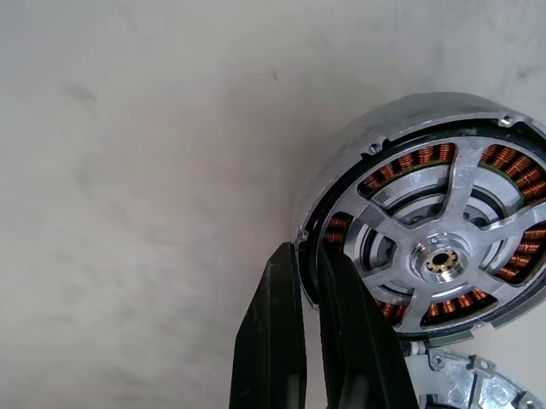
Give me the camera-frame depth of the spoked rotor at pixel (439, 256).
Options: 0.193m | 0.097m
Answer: 0.097m
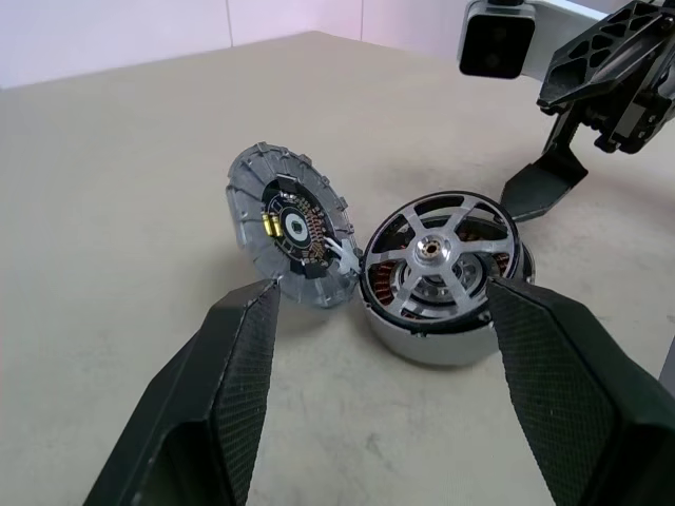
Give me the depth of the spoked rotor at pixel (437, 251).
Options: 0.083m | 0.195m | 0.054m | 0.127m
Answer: 0.195m
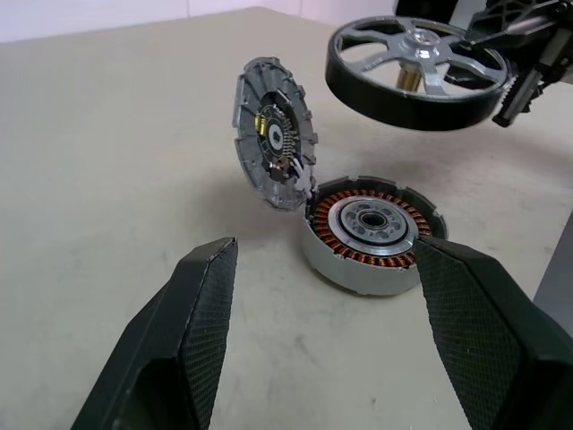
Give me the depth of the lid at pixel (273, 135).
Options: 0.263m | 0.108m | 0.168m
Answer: 0.168m
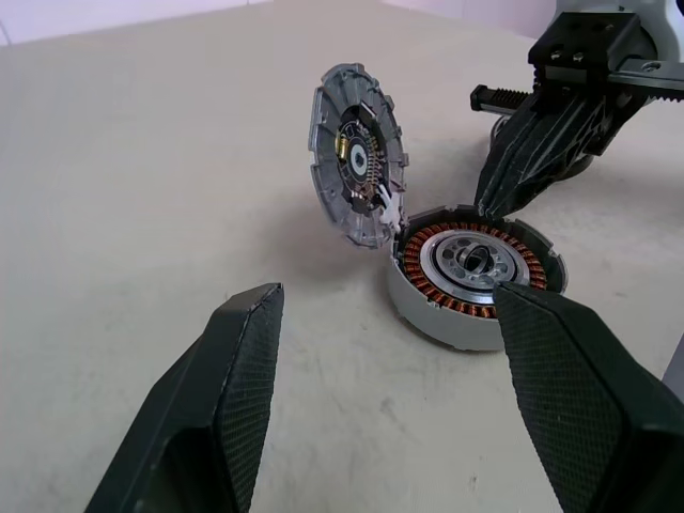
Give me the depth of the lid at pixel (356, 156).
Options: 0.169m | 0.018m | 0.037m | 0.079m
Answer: 0.169m
